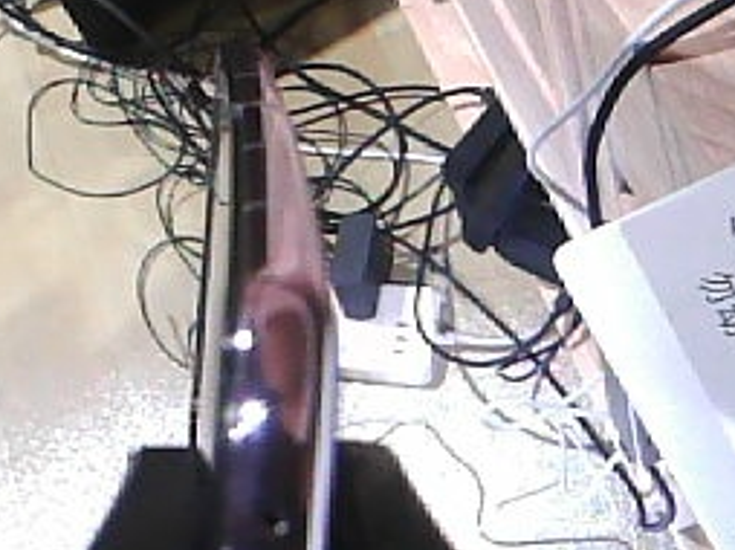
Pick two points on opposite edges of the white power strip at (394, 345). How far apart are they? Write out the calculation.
Physical size ≈ 9.1 cm
Endpoints: (394, 285), (394, 383)
Apparent size = 383 - 285 = 98 px
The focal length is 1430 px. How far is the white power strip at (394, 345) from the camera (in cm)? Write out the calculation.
Depth = focal length × physical size / apparent size = 1430 × 9.1 / 98 = 132.8 cm
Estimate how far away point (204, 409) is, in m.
0.110
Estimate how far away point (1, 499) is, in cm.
134.7
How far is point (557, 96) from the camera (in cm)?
65.2
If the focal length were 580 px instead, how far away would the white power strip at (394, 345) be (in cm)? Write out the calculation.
Depth = focal length × physical size / apparent size = 580 × 9.1 / 98 = 53.9 cm
